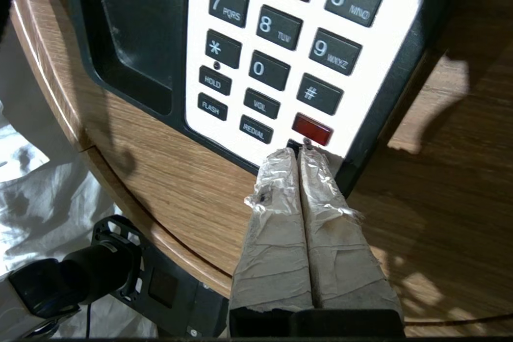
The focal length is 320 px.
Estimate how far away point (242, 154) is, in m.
0.140
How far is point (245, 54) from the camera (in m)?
0.110
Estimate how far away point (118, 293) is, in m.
0.533
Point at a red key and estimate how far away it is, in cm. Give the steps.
Position in the image: (312, 128)
Edge pixels: (294, 121), (330, 138)
Apparent span = sqrt((330 - 294)^2 + (138 - 121)^2) = 40 px
Actual span ≈ 1.4 cm
Depth = focal length * actual span / apparent span = 320 * 1.4 / 40 = 11.2 cm
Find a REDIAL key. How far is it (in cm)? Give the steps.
Position in the image: (257, 129)
Edge pixels: (240, 121), (271, 137)
Apparent span = sqrt((271 - 240)^2 + (137 - 121)^2) = 35 px
Actual span ≈ 1.4 cm
Depth = focal length * actual span / apparent span = 320 * 1.4 / 35 = 12.8 cm
